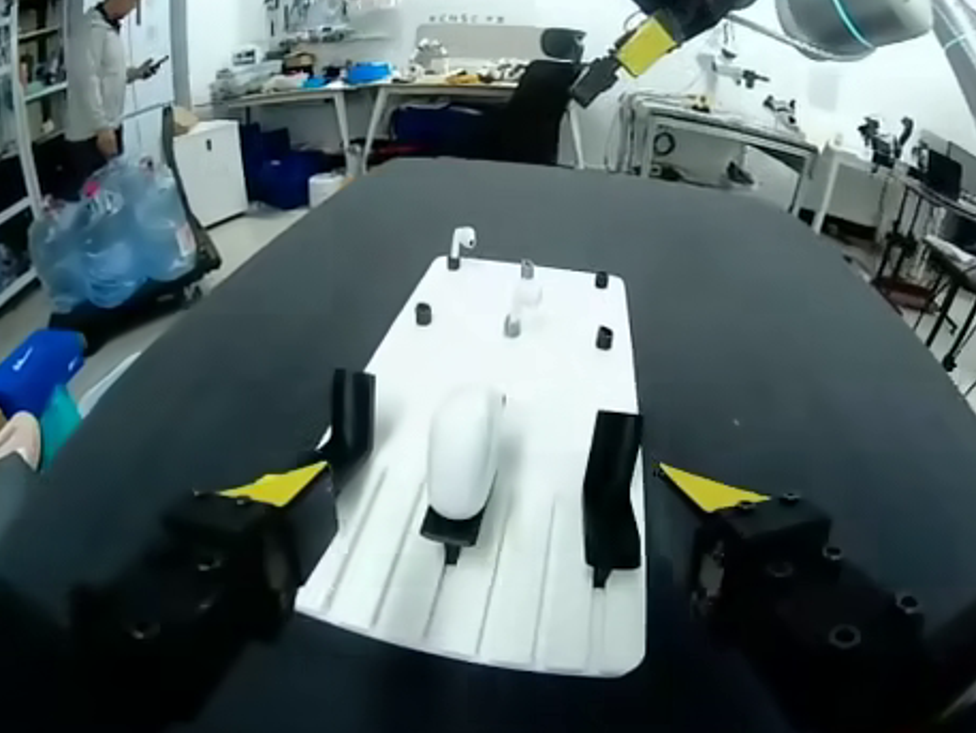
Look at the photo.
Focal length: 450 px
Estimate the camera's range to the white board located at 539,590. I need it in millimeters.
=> 152 mm
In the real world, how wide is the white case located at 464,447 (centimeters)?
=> 2.6 cm
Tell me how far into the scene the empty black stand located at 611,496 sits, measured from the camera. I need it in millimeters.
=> 167 mm
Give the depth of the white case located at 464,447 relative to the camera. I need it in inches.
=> 6.2 in
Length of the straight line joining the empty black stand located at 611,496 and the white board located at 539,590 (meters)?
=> 0.048 m
